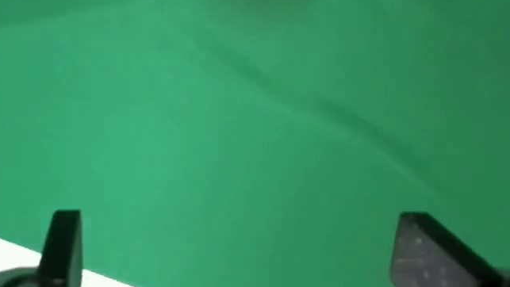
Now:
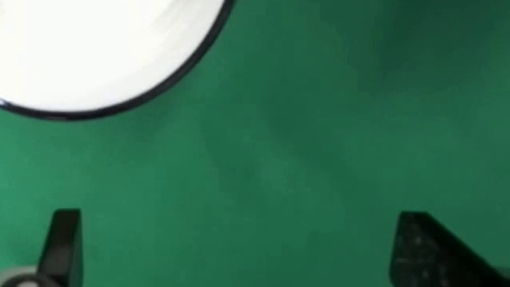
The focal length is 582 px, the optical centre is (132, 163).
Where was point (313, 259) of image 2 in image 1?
[427, 44]
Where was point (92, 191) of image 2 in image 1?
[286, 23]
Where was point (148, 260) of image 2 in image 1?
[323, 60]
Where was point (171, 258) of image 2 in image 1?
[337, 57]
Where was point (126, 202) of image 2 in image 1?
[306, 26]
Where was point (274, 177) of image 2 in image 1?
out of view
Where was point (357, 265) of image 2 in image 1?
[457, 43]
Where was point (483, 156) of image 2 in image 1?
out of view
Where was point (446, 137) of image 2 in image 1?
out of view
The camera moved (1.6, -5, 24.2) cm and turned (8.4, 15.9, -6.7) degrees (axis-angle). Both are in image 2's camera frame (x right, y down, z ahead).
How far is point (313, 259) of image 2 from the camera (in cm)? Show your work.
In image 1: (427, 44)
Lens distortion: small
Corrected for the turn = (427, 44) rotated by (-8.4, -15.9, 6.7) degrees = (248, 161)
Shift in y = 161 - 259 = -98 px
Pixels from centre = 161 - 163 = -2 px
Depth = (focal length * move down - pixels from centre * move ahead) / shift = (582 * (-5) - (-2) * 24.2) / (-98) = (-2910 - (-48.4)) / (-98) = -2861.6 / (-98) = 29.2 cm
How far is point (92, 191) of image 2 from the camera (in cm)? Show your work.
In image 1: (286, 23)
Lens distortion: small
Corrected for the turn = (286, 23) rotated by (-8.4, -15.9, 6.7) degrees = (129, 123)
Shift in y = 123 - 191 = -68 px
Pixels from centre = 123 - 163 = -40 px
Depth = (focal length * move down - pixels from centre * move ahead) / shift = (582 * (-5) - (-40) * 24.2) / (-68) = (-2910 - (-968)) / (-68) = -1942 / (-68) = 28.6 cm
